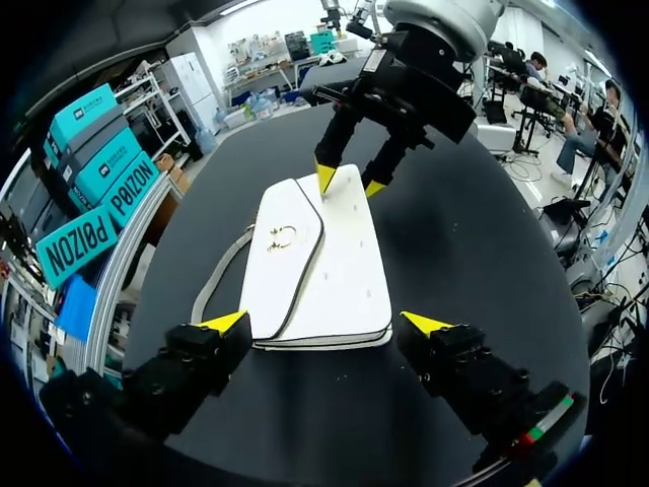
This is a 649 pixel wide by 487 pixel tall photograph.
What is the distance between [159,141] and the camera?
2.354 metres

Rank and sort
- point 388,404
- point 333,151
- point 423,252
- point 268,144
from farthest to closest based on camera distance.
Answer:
point 268,144 → point 423,252 → point 333,151 → point 388,404

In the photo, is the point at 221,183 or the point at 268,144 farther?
the point at 268,144

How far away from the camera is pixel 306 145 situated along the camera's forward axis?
44.6 centimetres

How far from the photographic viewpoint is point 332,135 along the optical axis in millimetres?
188

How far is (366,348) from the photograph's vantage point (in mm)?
183

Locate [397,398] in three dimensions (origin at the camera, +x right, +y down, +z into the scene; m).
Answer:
(0.065, 0.139, 0.146)

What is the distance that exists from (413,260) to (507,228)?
0.503 ft

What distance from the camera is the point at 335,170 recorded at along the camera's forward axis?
0.708 ft

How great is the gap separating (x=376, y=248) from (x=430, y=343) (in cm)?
11.4

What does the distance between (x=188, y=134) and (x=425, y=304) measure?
4213 mm

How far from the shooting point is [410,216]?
0.862ft

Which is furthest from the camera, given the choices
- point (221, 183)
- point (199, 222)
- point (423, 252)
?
point (221, 183)

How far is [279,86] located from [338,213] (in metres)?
4.787

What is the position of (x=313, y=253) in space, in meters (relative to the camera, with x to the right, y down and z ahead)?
(-0.009, 0.010, 0.196)

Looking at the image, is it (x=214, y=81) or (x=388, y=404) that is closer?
(x=388, y=404)

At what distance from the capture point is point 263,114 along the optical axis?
3.184 metres

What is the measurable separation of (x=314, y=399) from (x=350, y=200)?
20.6cm

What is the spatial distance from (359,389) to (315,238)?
14.9 cm

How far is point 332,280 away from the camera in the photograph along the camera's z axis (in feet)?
0.584

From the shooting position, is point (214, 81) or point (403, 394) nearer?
point (403, 394)

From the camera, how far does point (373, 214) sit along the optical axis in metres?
0.279

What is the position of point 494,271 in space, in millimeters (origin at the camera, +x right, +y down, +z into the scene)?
(196, 34, 188)
